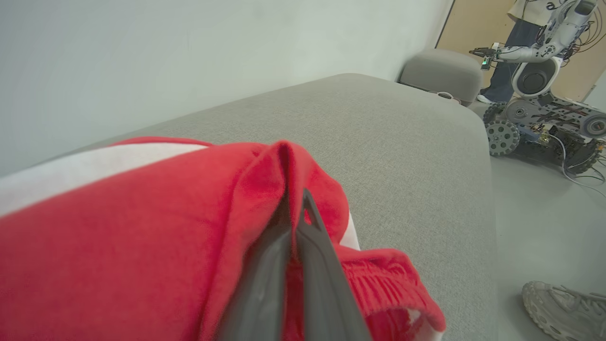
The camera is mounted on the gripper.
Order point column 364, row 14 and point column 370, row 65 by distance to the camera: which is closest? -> point column 364, row 14
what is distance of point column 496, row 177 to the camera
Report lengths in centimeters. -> 106.1 centimetres
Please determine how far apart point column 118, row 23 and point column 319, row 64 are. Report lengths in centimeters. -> 54.9 centimetres
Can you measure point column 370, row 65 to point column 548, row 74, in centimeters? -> 89.0 centimetres
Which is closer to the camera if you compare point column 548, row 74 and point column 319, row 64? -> point column 319, row 64
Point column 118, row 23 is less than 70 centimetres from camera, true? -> yep
